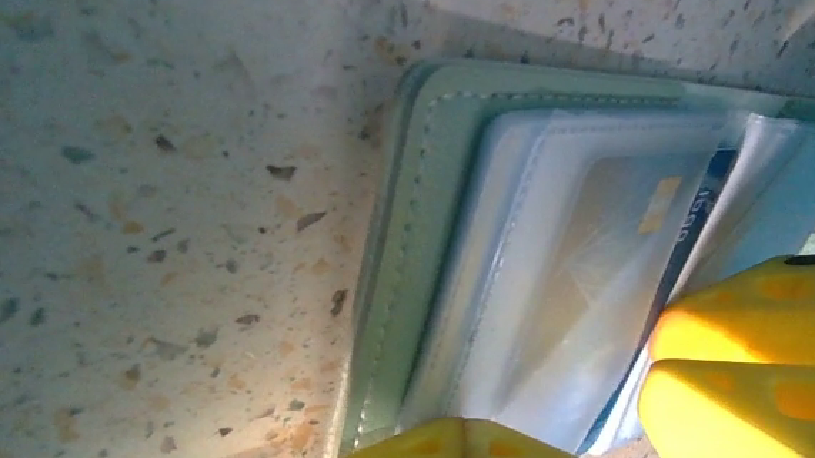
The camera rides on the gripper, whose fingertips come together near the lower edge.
Query: in gripper frame, up/down to the grey-green bifold located at (x=416, y=190) (metres)?
Result: 0.047 m up.
Query: Horizontal and vertical move so the jaws point at the dark blue credit card located at (x=700, y=210) (metres)?
Result: 0.050 m to the right, 0.026 m up.
Query: how far do I still have to push forward to be even with the dark blue credit card located at (x=700, y=210)
Give it in metres.
Result: 0.042 m.
Query: What is the lateral distance, with direction, from the gripper tips to the grey-green bifold located at (x=416, y=190) (metres)?
Result: 0.006 m to the left.
